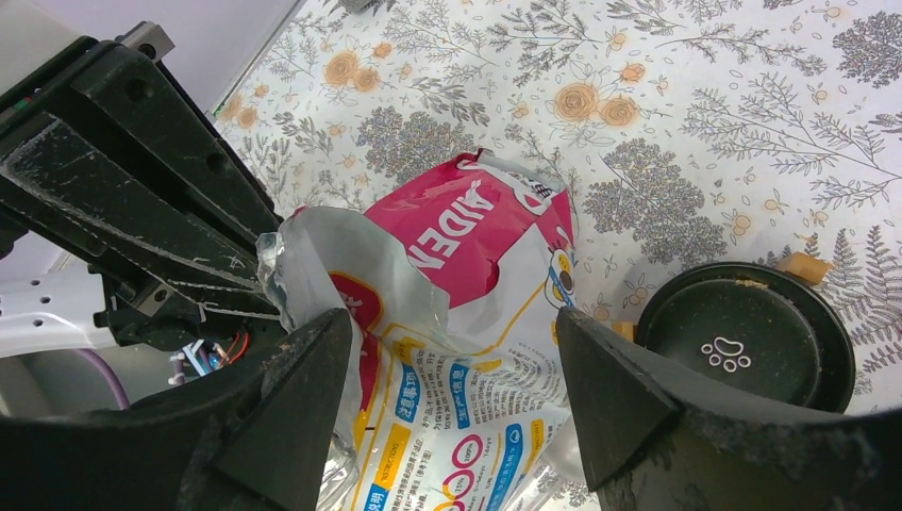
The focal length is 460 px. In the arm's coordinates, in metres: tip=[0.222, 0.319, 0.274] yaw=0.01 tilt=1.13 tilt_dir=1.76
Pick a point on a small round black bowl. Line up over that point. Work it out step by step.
Small round black bowl: at (737, 322)
Where the gripper would land: (507, 331)
Gap right in the image ≈ 0.127 m
Gap up in the image ≈ 0.015 m
Image right, in the arm's axes = (cos(yaw), sin(yaw)) = (cos(0.01), sin(0.01)) = (1.000, 0.010)
Image up, in the arm's axes = (-sin(yaw), cos(yaw)) = (-0.010, 1.000)
Move = gap right × image right + gap up × image up = 0.127 × (1.000, 0.010) + 0.015 × (-0.010, 1.000) = (0.127, 0.016) m
Goal = tip + move = (0.222, 0.319) + (0.127, 0.016) = (0.349, 0.335) m
Distance to move = √(0.127² + 0.016²) = 0.128 m
Lined up already (within 0.02 m)? 0.128 ≥ 0.02, so no
